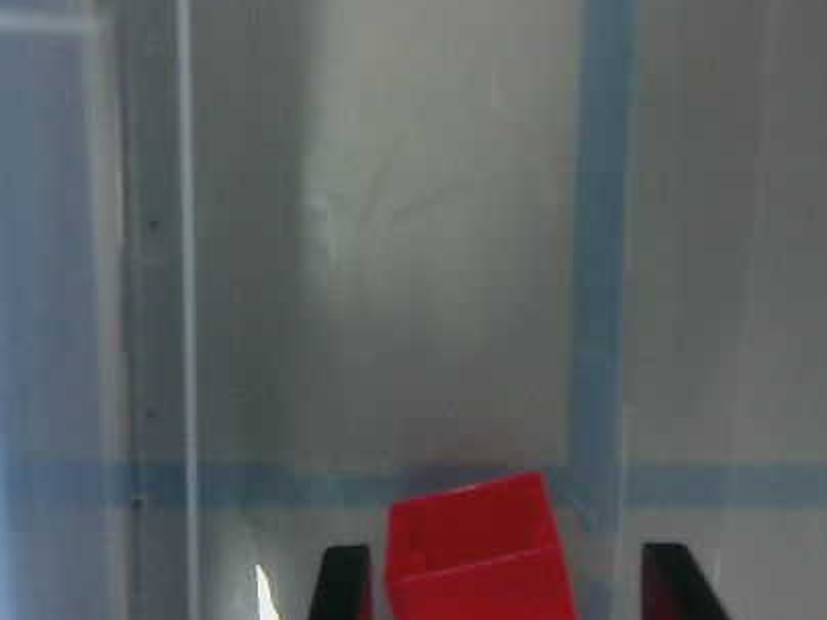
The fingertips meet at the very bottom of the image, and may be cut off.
fingertip-to-red block displacement - 0.3 centimeters left, then 0.4 centimeters down, then 0.2 centimeters forward
